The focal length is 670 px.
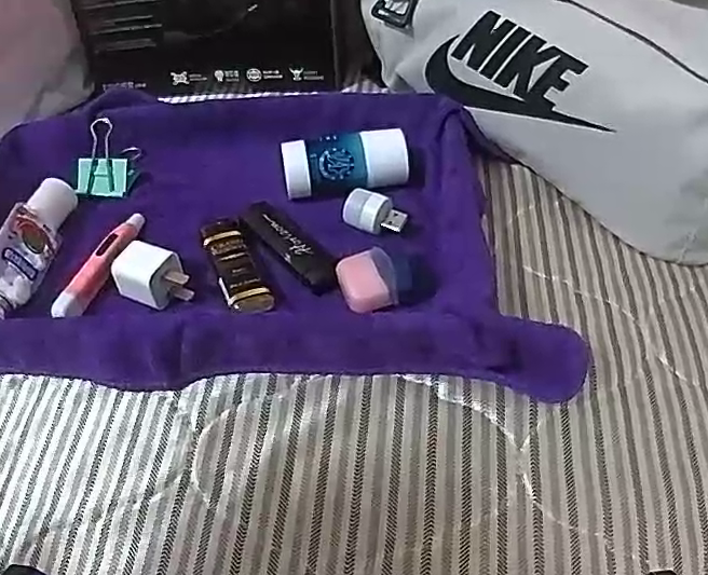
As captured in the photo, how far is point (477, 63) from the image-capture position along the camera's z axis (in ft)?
1.329

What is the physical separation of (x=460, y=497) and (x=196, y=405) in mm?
135

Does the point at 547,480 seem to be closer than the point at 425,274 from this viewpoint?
Yes

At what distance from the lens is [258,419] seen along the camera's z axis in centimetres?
30.9

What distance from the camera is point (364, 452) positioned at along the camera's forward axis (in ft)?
0.966

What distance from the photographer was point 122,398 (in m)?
0.322

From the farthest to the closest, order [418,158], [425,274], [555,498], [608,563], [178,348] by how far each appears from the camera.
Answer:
[418,158] > [425,274] > [178,348] > [555,498] > [608,563]

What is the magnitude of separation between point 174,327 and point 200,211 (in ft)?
0.430

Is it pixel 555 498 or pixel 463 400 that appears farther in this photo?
pixel 463 400

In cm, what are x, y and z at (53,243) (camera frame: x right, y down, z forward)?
(-18.8, -3.2, 38.8)

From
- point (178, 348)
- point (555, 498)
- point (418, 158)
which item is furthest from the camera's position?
point (418, 158)

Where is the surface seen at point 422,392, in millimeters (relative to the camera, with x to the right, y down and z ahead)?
(33, 50, 315)

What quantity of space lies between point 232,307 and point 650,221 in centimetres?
24.2

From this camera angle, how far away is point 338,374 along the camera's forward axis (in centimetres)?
32.4

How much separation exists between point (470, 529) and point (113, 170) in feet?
1.066

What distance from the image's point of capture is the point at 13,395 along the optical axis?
1.070 feet

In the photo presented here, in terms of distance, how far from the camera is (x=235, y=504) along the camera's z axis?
0.913ft

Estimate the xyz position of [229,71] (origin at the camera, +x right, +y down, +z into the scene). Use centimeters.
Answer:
(-9.9, -17.8, 51.6)

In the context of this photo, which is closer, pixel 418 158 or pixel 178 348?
pixel 178 348

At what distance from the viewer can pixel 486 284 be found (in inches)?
12.30

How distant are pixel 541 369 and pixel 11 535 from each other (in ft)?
0.864

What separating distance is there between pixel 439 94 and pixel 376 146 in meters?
0.072

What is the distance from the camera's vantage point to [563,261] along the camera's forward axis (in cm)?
37.6
